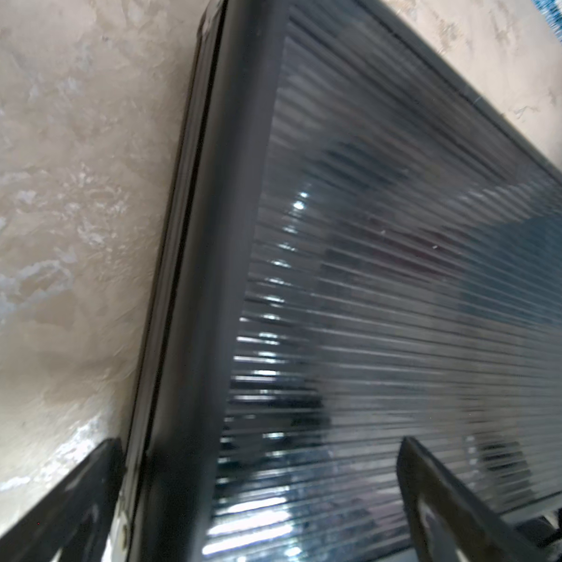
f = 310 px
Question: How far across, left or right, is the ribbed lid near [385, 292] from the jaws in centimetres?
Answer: It comes to 4.9 centimeters right.

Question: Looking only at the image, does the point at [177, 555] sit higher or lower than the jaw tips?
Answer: The point at [177, 555] is lower in the image.

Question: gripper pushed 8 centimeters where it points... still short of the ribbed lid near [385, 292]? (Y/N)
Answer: N.

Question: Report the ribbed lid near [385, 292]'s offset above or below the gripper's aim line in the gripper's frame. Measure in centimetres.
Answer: Estimate: 2.5 centimeters up.

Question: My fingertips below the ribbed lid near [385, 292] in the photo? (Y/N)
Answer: Y.

